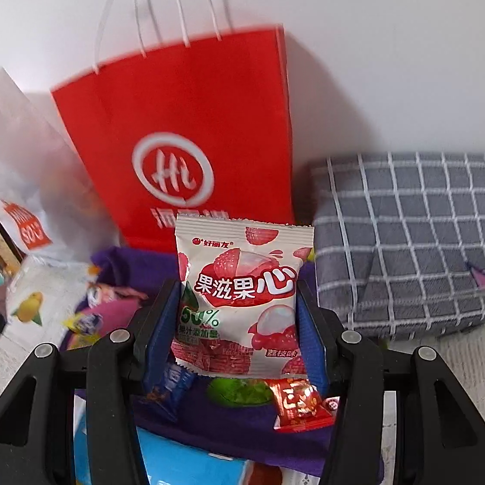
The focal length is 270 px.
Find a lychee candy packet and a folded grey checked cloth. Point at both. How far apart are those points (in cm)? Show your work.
Lychee candy packet: pixel (239, 291), depth ~ 10.8 cm
Folded grey checked cloth: pixel (425, 239), depth ~ 25.6 cm
Gap in the image plane ~ 22.1 cm
Depth gap = 25.6 - 10.8 = 14.8 cm
Straight-line distance = sqrt(gap in the image plane**2 + depth gap**2) = sqrt(22.1**2 + 14.8**2) = 26.6 cm
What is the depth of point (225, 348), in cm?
10.0
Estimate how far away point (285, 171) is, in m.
0.236
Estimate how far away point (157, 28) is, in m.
0.244
